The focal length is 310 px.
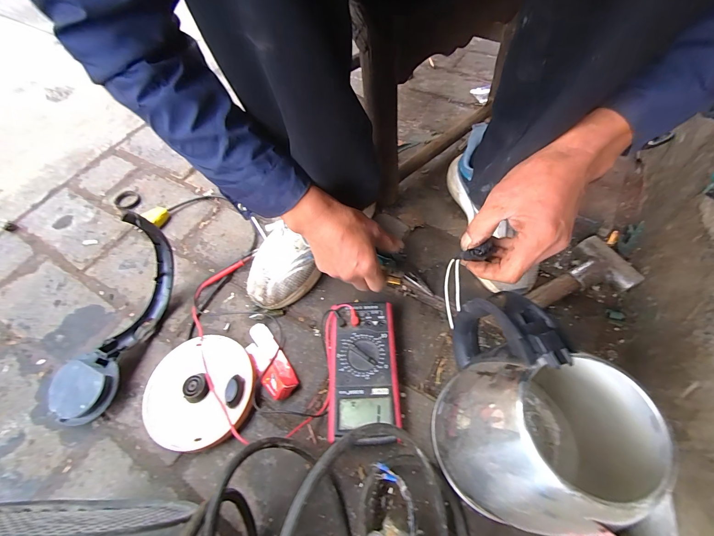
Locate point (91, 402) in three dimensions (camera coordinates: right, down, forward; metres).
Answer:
(-0.351, 0.177, 0.406)

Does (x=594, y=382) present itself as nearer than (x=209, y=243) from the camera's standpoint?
Yes

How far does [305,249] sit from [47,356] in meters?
0.46

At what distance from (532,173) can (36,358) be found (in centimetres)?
74.2

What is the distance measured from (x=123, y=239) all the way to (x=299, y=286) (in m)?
0.39

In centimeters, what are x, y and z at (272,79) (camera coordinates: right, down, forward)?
(-6.5, -14.5, 23.6)

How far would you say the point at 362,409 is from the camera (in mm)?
376

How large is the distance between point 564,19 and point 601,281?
1.248 ft

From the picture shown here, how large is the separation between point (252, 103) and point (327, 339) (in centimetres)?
29.5

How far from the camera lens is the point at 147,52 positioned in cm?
24.7

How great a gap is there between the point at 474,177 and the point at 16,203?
0.97 m

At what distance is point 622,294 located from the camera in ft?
1.53

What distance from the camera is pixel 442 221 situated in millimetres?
561

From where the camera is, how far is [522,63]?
0.27 m

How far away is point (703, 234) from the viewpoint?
1.258 ft

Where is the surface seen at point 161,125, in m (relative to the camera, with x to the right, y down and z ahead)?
(-0.176, -0.129, 0.276)

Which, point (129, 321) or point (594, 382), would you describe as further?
point (129, 321)

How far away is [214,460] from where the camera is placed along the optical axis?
390 mm

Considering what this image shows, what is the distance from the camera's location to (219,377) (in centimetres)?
41.4

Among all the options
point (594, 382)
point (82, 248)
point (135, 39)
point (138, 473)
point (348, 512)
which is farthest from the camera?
point (82, 248)

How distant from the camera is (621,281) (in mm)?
451

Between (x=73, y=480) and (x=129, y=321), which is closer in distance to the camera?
(x=73, y=480)

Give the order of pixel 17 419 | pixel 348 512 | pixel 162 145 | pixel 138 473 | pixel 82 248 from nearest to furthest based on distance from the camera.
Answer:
pixel 348 512 < pixel 138 473 < pixel 17 419 < pixel 82 248 < pixel 162 145
